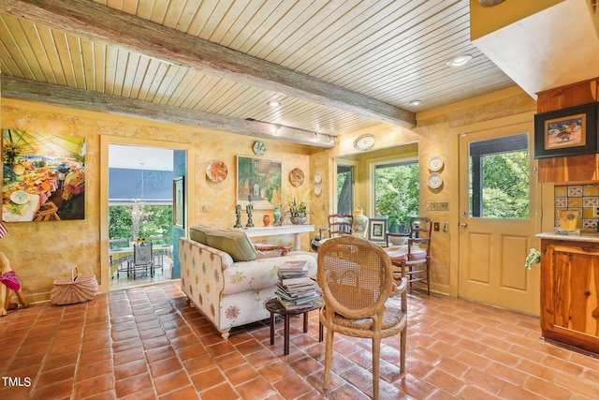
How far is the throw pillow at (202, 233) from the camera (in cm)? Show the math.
Edges: (189, 236), (214, 229)
Actual size ≈ 31.0 cm
Apparent size = √((214 − 189)² + (236 − 229)²) = 26 px
Focal length ≈ 270 px
Depth = focal length × actual size ÷ apparent size = 270 × 31.0 ÷ 26 = 321.9 cm
